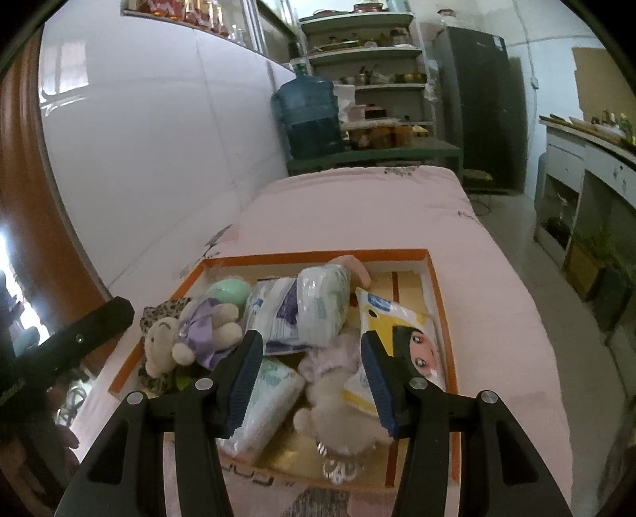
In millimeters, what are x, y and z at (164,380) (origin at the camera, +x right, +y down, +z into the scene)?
(-141, 103, 184)

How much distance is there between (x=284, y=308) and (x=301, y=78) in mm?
1098

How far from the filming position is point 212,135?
0.51 metres

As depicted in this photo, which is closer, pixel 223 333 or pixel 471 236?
pixel 223 333

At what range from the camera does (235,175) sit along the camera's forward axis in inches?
24.76

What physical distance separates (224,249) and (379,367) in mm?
387

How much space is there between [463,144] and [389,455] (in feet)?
7.04

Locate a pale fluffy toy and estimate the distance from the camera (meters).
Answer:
(341,402), 0.130 meters

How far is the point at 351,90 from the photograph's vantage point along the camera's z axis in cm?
114.0

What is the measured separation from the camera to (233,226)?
0.50 m

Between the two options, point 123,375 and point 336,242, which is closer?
point 123,375

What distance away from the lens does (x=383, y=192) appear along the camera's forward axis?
1.594 feet

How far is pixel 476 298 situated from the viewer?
0.724 feet

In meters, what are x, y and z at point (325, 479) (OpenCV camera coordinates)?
(0.007, 0.130, 0.112)

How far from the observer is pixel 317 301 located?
0.16 m

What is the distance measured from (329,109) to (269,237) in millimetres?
853

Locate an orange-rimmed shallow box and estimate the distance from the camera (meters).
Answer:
[318, 255], 0.283 meters

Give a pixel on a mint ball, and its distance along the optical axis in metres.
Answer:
(229, 290), 0.236 metres

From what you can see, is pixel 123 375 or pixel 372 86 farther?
pixel 372 86

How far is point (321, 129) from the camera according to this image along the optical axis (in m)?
1.00

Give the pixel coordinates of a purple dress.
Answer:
(201, 330)
